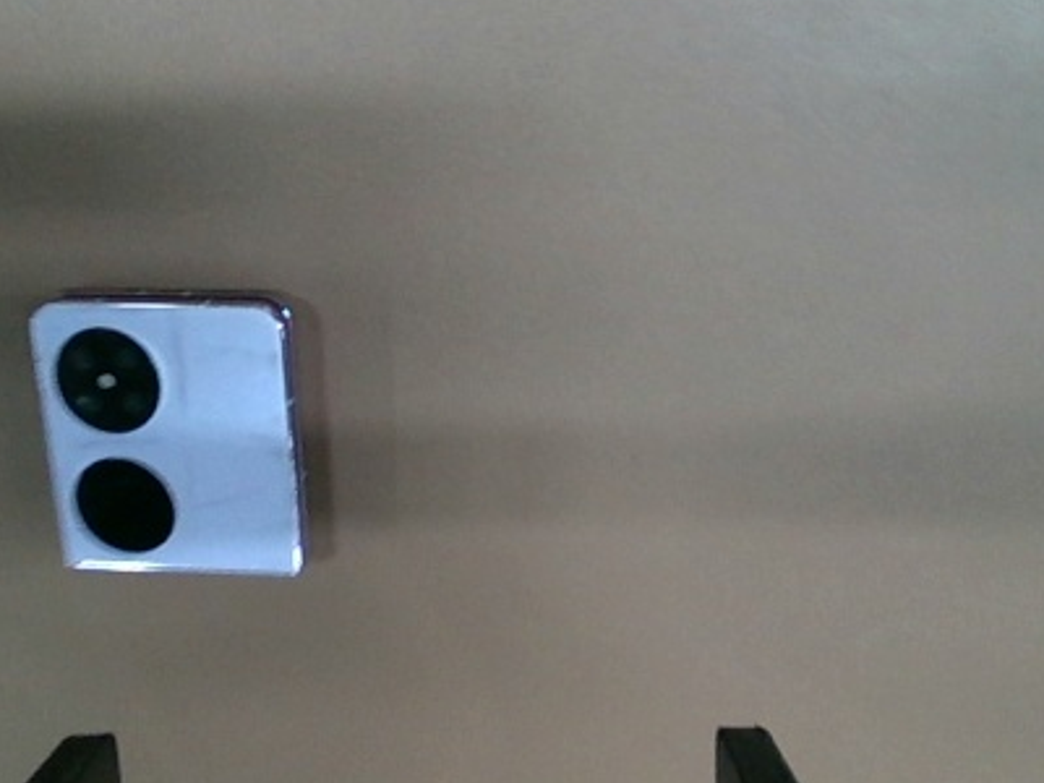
1. Looking at the picture, what's the actual width of the phone, in cm? Digits only.
7.3
2. Camera distance of the phone, in cm? Digits only.
28.3
